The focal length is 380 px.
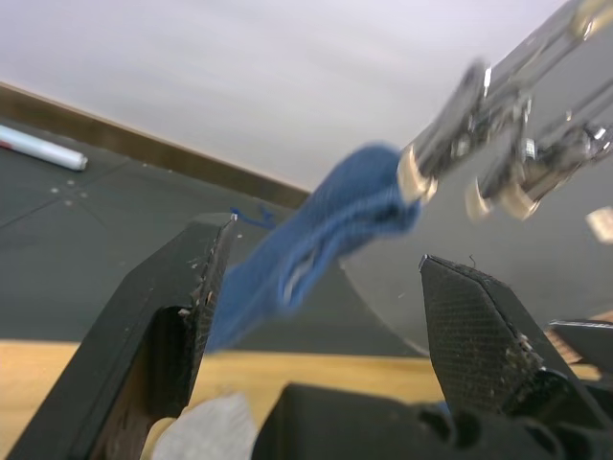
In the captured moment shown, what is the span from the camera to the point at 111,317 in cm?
6.0

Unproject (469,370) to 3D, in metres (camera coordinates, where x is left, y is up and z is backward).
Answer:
(-0.034, -0.029, -0.076)

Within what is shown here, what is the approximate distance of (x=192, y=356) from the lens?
0.216 ft

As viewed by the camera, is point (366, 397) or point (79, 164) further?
point (79, 164)

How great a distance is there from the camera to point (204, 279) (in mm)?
68

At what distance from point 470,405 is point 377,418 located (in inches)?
1.29

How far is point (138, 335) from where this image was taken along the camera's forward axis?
5.8cm

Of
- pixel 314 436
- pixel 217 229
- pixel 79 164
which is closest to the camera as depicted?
pixel 314 436

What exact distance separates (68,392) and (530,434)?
0.227 ft

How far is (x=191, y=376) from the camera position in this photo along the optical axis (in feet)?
0.22

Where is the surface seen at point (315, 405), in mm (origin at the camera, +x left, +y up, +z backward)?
(-1, -23, -50)

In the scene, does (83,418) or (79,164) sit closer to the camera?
(83,418)

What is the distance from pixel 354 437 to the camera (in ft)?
0.15

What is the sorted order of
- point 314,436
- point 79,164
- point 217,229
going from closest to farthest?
point 314,436
point 217,229
point 79,164

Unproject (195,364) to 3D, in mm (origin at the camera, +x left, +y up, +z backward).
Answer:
(20, -24, -67)

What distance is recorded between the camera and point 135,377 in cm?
5.8

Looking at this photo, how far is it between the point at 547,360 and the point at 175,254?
0.07 m

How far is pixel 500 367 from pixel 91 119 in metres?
0.96

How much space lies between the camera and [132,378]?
58mm

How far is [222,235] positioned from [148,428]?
0.04 m

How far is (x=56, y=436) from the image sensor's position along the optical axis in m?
0.05

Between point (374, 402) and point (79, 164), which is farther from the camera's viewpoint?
point (79, 164)

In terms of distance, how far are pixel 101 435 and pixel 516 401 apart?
0.07 meters
